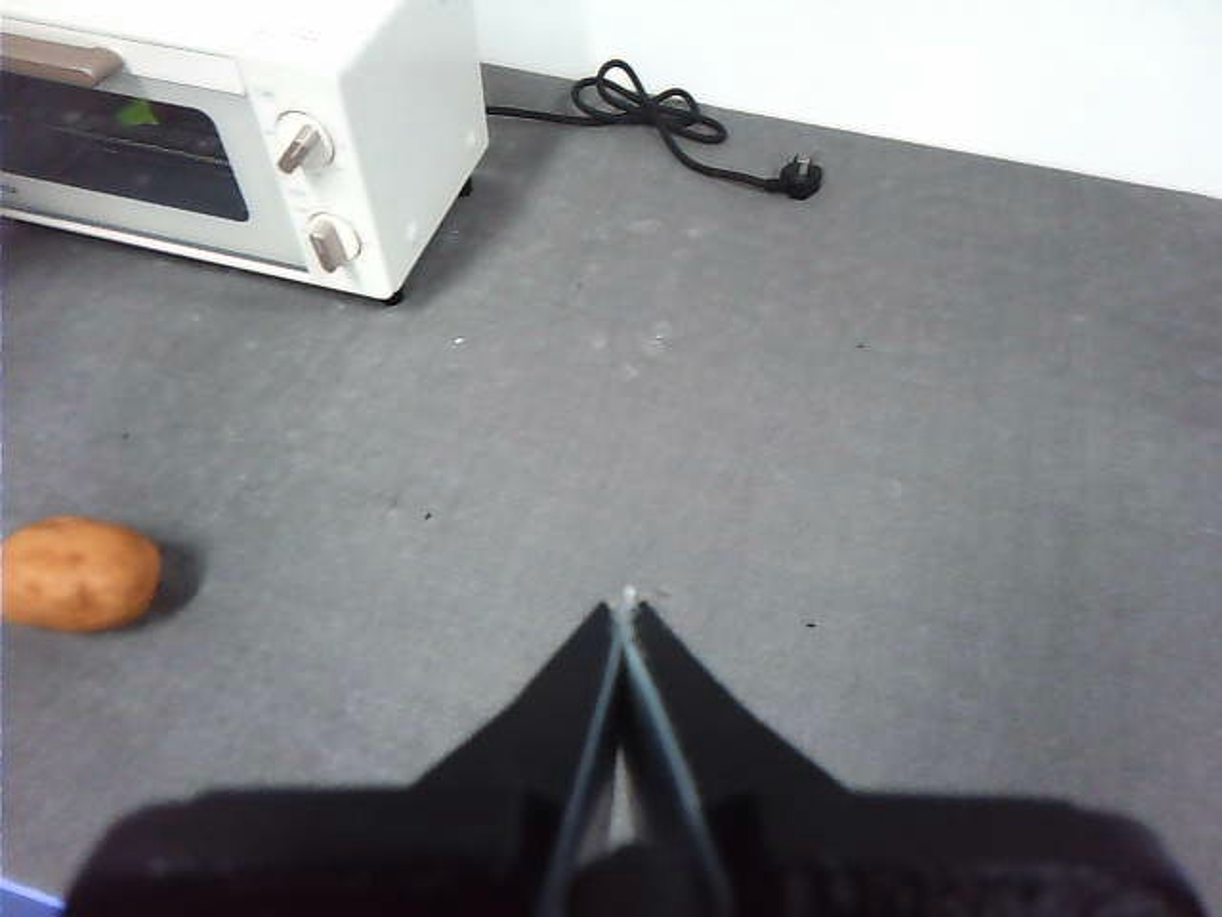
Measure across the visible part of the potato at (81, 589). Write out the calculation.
True size: about 6.1 cm
Endpoints: (81, 518), (81, 629)
Apparent size = 629 - 518 = 111 px
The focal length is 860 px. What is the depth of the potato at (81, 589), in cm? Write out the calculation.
Distance from the camera = focal length * true size / apparent size = 860 * 6.1 / 111 = 47.3 cm
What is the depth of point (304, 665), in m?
0.490
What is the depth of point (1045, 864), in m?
0.053
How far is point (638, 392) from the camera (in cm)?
62.7
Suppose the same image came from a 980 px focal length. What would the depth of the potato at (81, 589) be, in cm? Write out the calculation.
Distance from the camera = focal length * true size / apparent size = 980 * 6.1 / 111 = 53.9 cm
